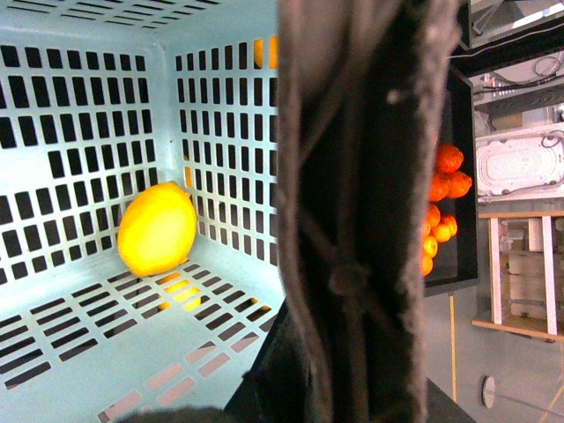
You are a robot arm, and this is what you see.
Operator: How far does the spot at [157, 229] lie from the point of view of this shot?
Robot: around 28.9 centimeters
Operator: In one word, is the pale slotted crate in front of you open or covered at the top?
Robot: Open
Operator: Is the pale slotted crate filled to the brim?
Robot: No, it's mostly empty.
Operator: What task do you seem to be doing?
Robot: I seem to be moving fruit between a pale slotted crate and a dark bin.
